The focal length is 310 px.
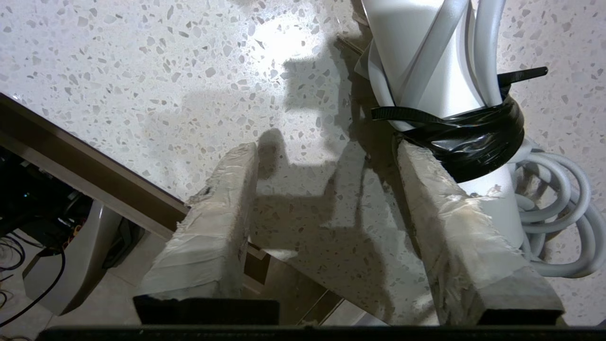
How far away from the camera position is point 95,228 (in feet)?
2.586

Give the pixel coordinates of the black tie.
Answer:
(468, 138)

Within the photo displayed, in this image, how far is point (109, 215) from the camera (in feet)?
2.668

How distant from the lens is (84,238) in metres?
0.810
